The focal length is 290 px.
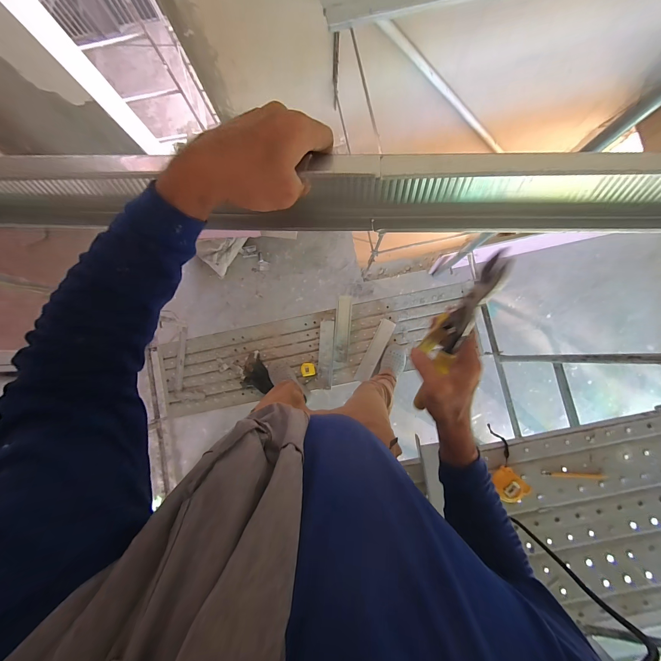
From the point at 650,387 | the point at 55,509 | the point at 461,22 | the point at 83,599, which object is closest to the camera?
the point at 83,599

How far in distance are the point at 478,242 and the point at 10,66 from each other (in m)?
2.302

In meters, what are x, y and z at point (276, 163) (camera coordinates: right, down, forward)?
(-0.045, -0.141, 0.240)

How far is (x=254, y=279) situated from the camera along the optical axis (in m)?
2.130

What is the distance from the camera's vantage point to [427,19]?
1.388m

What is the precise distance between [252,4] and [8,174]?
4.287ft

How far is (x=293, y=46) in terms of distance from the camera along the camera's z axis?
135.7 cm

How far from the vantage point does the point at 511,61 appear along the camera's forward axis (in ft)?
5.553

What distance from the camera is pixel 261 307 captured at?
7.091 ft

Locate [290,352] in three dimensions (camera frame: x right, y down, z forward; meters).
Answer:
(-0.216, 0.118, 1.553)

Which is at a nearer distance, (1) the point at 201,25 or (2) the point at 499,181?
(2) the point at 499,181

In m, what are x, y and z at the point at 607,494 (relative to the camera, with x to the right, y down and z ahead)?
(0.659, 0.391, 0.680)

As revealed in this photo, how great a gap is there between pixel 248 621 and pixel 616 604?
0.948 meters

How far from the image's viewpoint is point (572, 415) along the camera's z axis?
3.477 feet

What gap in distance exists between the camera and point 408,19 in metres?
1.357

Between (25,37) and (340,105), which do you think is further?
(340,105)

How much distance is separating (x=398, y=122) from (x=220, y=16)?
3.767 ft

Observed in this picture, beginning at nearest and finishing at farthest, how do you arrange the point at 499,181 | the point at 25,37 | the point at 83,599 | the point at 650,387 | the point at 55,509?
the point at 83,599
the point at 55,509
the point at 499,181
the point at 25,37
the point at 650,387

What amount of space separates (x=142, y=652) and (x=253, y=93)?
2045 mm

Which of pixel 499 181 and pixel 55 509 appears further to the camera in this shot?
pixel 499 181

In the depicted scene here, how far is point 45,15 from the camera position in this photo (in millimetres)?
1210

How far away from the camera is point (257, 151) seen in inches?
9.05

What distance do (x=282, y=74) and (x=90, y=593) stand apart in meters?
1.958
